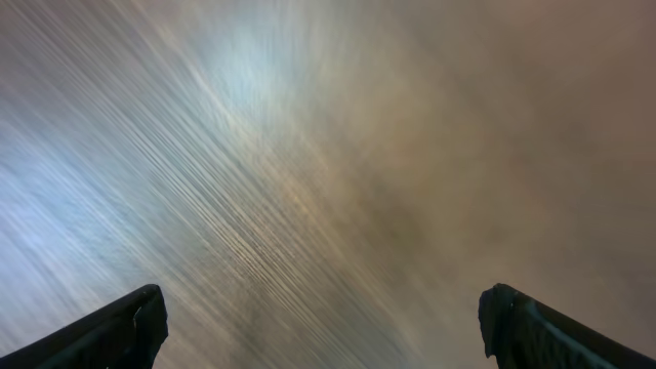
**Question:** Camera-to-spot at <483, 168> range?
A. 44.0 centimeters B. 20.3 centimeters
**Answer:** B

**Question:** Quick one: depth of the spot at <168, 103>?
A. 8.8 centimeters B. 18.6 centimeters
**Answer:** B

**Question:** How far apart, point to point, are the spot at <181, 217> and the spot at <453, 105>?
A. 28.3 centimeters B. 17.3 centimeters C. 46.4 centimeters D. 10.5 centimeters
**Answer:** B

